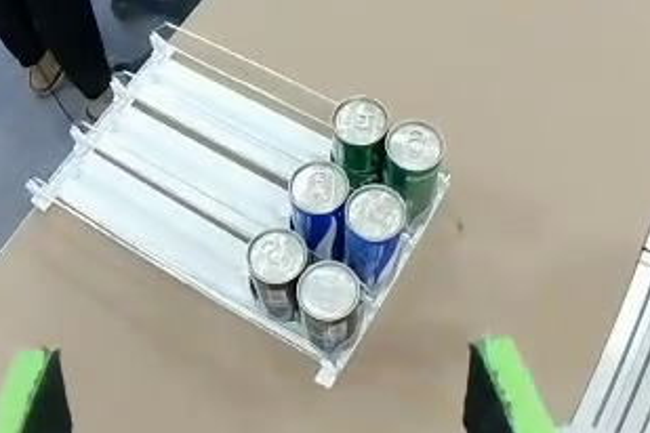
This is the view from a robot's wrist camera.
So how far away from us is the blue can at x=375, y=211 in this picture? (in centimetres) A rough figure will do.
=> 62 cm from the camera.
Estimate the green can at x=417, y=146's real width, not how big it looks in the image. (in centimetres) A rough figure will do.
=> Looks like 5 cm.
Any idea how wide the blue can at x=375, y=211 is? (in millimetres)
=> Looks like 46 mm.
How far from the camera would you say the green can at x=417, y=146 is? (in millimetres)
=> Roughly 652 mm.
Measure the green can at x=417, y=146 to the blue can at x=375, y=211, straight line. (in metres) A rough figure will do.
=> approx 0.07 m
